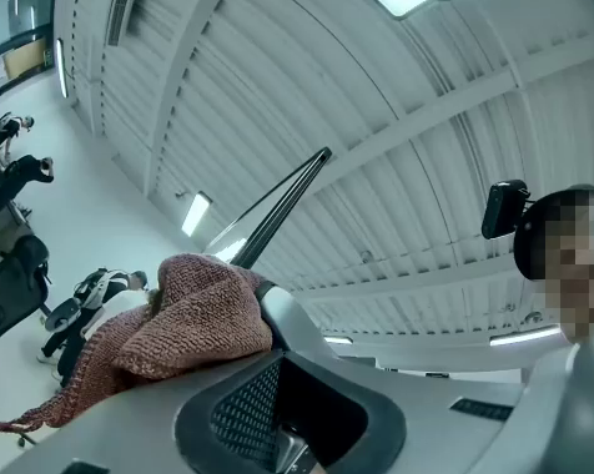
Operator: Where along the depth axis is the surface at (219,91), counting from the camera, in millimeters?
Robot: The z-distance from the camera to the surface at (219,91) is 1411 mm.
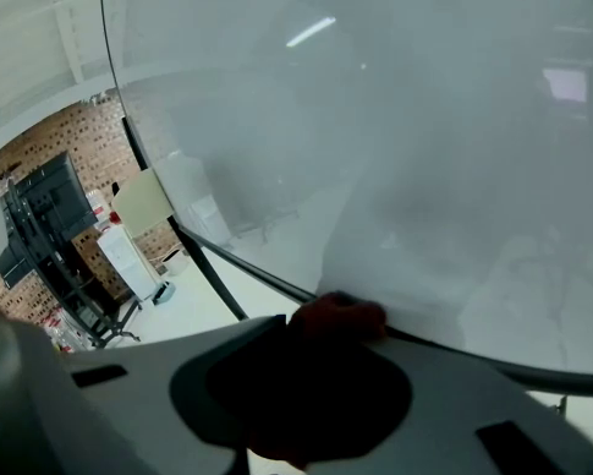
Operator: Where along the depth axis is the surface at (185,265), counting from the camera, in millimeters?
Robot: The z-distance from the camera to the surface at (185,265) is 2159 mm.
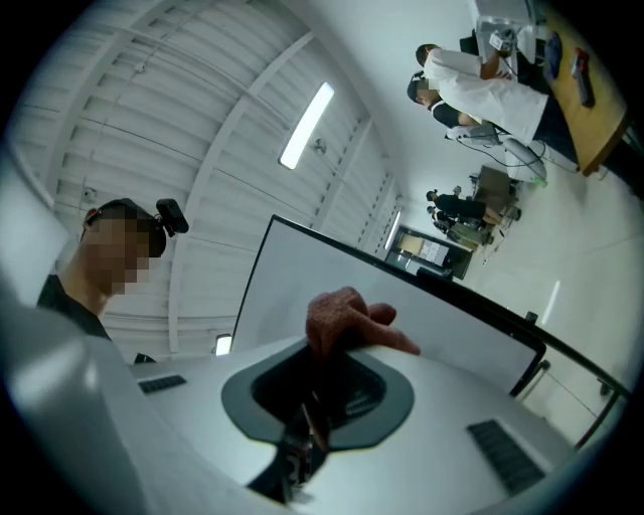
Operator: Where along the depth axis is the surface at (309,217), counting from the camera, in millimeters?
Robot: The z-distance from the camera to the surface at (309,217) is 2355 mm.
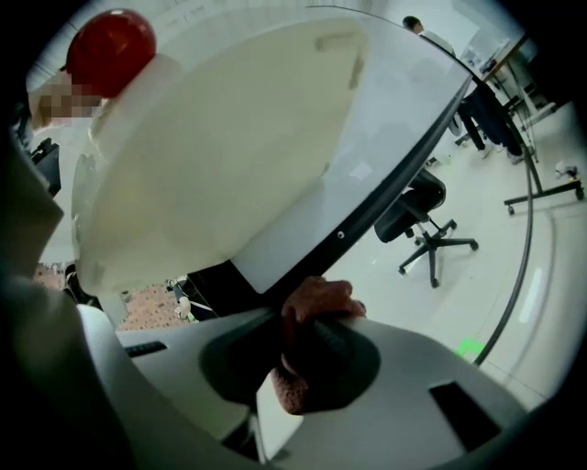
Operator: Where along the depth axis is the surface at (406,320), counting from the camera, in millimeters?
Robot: The z-distance from the camera to the surface at (406,320) is 1012 mm.
